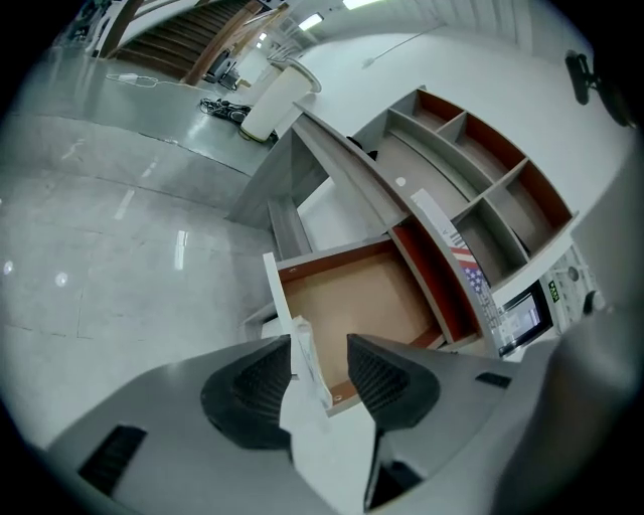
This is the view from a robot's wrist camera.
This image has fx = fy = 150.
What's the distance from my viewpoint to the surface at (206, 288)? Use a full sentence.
In this image, the depth of the surface at (206, 288) is roughly 567mm.

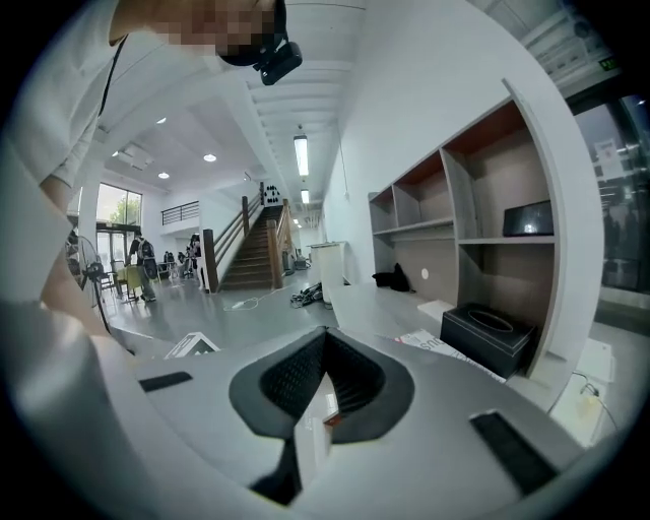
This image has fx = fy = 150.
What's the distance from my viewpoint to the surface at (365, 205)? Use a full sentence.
In this image, the depth of the surface at (365, 205) is roughly 1395mm.

